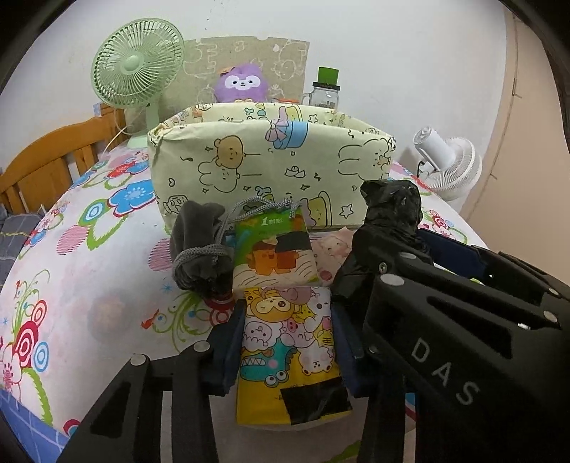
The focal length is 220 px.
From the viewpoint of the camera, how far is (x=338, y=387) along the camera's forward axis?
8.3 centimetres

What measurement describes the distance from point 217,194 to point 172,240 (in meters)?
0.051

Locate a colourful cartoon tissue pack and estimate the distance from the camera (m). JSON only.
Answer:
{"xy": [285, 313], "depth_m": 0.107}

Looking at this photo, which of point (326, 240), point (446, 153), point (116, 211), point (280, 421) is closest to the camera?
point (280, 421)

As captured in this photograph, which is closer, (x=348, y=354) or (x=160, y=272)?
(x=348, y=354)

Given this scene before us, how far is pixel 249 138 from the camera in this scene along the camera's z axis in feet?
0.430

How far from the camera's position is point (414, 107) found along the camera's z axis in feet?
2.011

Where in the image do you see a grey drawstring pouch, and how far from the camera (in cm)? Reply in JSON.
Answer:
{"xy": [200, 253], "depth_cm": 12.1}

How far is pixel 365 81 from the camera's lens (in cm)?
54.2

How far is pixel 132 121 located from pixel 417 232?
30.38 inches

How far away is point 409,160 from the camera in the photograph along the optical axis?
78.4cm

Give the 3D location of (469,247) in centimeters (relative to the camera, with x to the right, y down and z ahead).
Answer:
(10.6, -0.1, 9.5)

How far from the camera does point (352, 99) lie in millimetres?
587

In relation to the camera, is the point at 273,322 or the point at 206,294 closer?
the point at 273,322

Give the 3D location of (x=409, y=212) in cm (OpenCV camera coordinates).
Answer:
(7.6, -2.2, 12.0)

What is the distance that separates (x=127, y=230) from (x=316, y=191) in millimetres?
197

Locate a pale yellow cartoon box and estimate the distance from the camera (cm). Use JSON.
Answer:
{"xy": [271, 167], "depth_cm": 15.1}

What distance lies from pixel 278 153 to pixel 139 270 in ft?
0.480

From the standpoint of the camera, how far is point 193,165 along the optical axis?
0.449 feet

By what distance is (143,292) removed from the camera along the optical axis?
0.460ft
